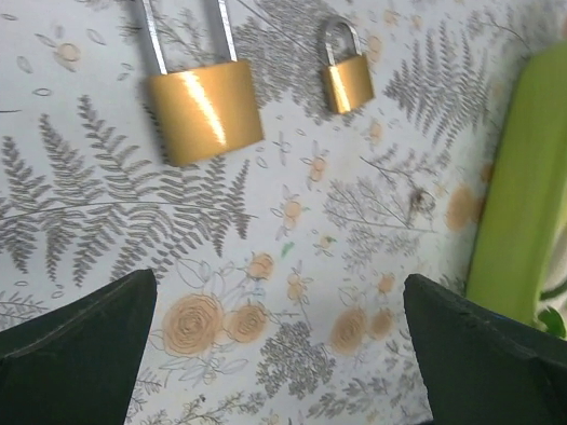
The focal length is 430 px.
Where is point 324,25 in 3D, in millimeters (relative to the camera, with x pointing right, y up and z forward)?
(26, 119, 275)

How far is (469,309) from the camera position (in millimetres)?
107

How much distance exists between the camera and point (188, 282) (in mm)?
247

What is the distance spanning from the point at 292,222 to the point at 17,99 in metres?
0.170

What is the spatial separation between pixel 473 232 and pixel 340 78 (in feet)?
0.847

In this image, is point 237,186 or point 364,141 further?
point 364,141

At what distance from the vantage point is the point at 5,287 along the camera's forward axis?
0.624 ft

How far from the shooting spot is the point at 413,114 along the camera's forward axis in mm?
346

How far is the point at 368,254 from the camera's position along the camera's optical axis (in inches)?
13.56

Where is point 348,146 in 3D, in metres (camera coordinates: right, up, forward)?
(0.047, 0.047, 0.307)

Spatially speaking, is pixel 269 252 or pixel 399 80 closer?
pixel 269 252

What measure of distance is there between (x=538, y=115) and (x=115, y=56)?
1.229ft

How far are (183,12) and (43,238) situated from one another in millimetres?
131

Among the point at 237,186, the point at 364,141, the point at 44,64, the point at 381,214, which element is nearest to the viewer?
the point at 44,64

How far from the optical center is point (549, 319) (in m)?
0.370

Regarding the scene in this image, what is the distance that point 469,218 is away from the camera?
43.2cm

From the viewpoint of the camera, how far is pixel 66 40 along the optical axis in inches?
7.44

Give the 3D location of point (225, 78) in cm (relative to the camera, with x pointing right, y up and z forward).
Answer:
(-3.0, 6.8, 21.9)

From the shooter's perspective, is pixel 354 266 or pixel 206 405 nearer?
pixel 206 405

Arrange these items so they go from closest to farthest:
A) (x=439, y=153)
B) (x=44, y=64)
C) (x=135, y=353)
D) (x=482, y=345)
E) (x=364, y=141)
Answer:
(x=482, y=345) → (x=135, y=353) → (x=44, y=64) → (x=364, y=141) → (x=439, y=153)

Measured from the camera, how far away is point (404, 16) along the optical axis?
31.9 centimetres

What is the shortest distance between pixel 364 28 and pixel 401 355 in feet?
0.959

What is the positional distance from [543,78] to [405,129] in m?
0.172
